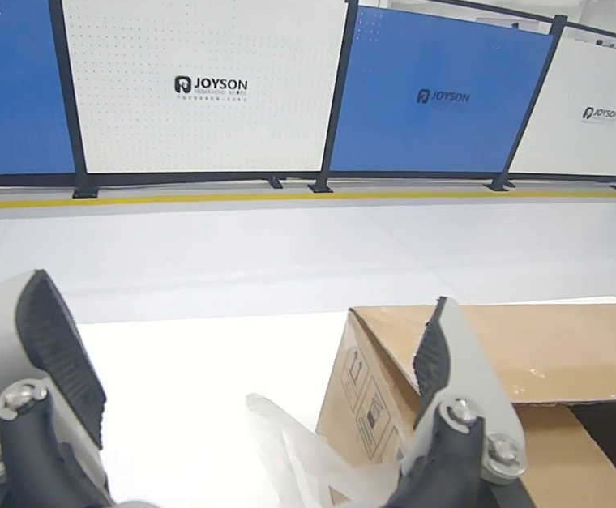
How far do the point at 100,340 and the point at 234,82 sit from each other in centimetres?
205.9

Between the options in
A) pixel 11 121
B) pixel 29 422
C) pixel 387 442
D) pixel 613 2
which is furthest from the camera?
pixel 613 2

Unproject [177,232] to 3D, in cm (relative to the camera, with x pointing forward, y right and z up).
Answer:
(194.4, -66.5, 11.7)

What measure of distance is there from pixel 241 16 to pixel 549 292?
2.049 m

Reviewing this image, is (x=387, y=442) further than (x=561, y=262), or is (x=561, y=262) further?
(x=561, y=262)

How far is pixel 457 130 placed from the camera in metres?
2.904

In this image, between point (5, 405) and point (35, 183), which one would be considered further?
point (35, 183)

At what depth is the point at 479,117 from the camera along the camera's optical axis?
114.25 inches

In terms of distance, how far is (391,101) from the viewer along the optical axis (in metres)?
2.619

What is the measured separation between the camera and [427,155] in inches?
115.52

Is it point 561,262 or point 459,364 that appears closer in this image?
point 459,364

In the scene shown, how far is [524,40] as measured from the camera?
8.879 feet

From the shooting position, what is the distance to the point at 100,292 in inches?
56.18

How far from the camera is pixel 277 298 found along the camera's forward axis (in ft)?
5.239

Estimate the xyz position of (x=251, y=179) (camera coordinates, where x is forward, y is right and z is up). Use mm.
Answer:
(2556, -366, 490)

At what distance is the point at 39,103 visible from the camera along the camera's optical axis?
1.839m

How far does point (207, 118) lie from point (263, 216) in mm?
657

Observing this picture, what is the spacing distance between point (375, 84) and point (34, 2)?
1886mm

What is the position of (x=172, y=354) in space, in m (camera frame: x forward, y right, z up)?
(0.438, -0.160, -0.120)

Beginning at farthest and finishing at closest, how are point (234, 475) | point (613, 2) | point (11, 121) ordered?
point (613, 2)
point (11, 121)
point (234, 475)

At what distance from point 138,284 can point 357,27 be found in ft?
6.144

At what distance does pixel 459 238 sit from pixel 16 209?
97.53 inches

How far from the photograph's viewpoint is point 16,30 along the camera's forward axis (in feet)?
5.431
